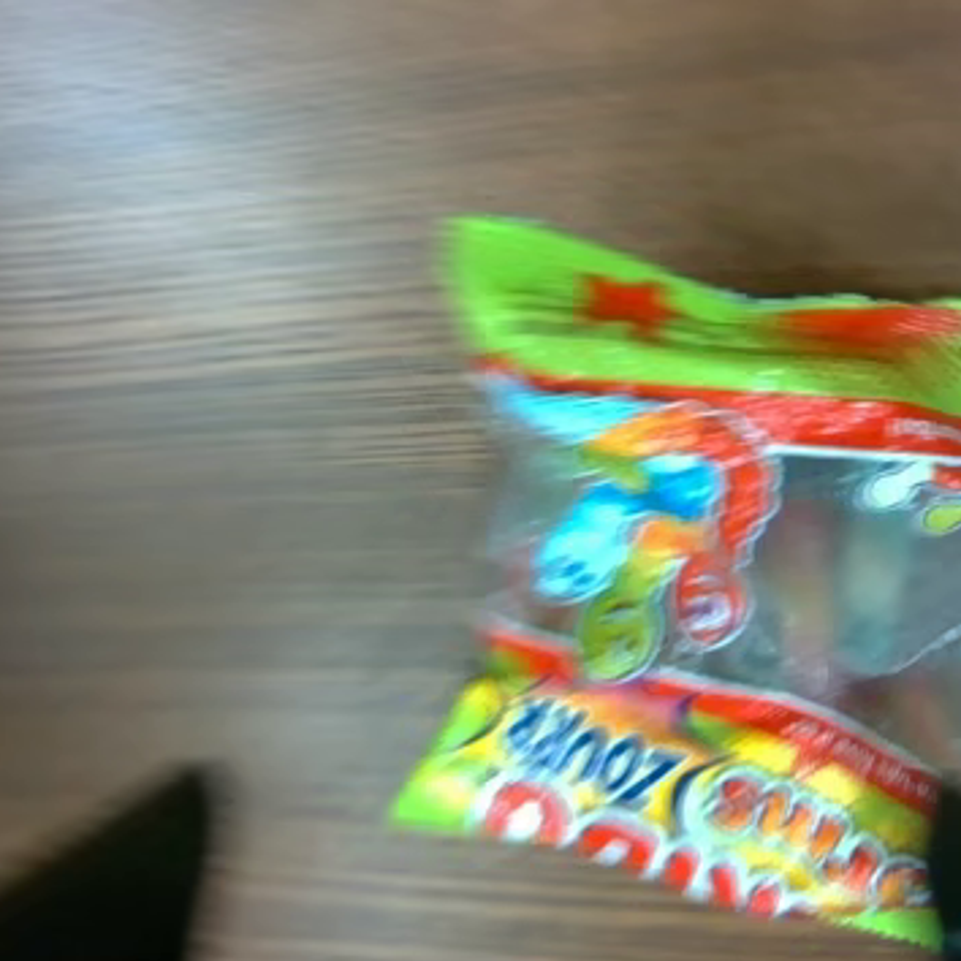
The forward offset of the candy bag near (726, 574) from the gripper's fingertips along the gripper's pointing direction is 0.078 meters.
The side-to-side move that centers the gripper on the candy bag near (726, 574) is 0.031 meters to the right.
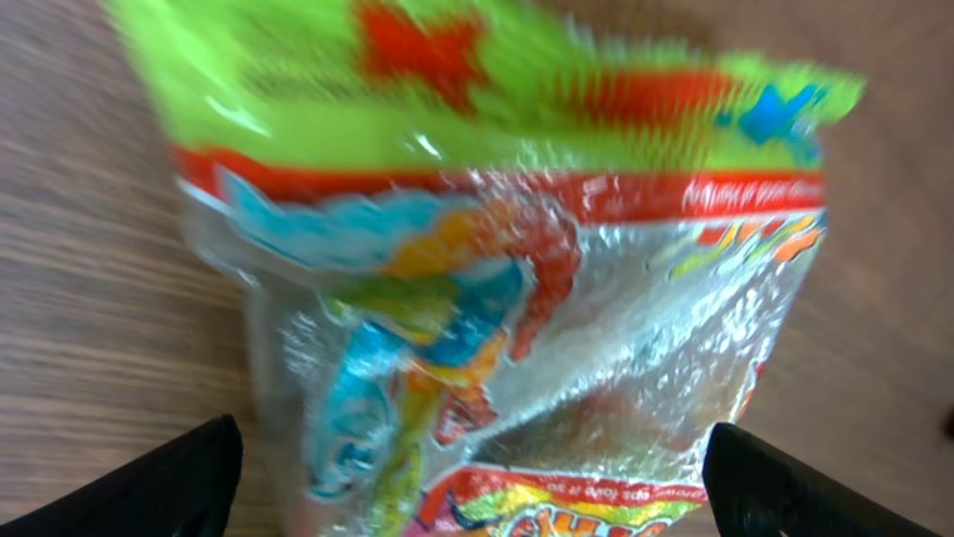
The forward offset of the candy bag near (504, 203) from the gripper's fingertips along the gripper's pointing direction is 0.023 meters.
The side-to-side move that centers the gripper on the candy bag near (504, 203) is 0.006 meters to the right.
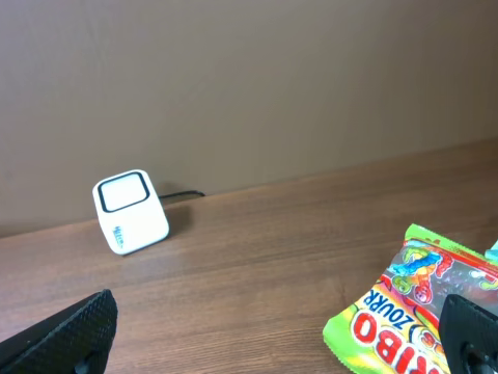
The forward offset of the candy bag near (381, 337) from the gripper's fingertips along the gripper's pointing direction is 0.107 meters.
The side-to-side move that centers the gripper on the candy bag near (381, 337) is 0.075 meters to the right.
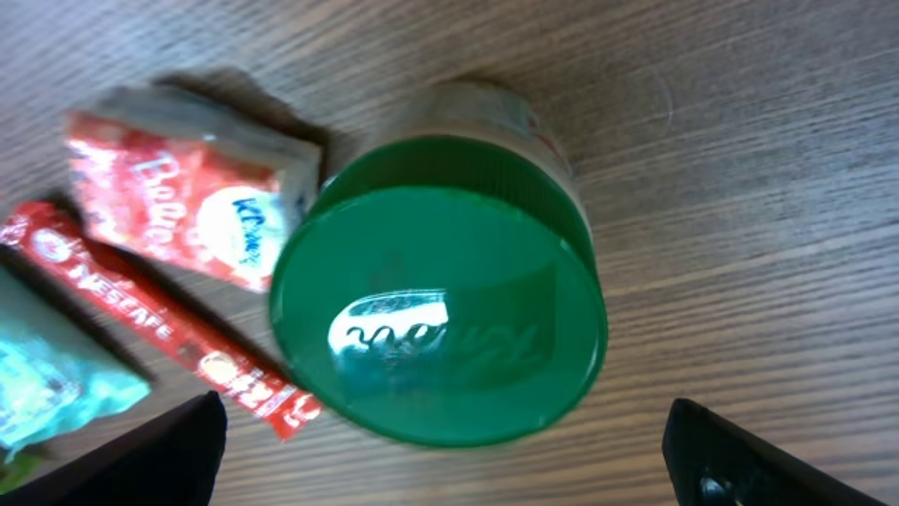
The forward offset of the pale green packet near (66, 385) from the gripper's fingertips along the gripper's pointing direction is 0.098 meters.
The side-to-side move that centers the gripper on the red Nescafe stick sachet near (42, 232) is 0.166 meters to the left.
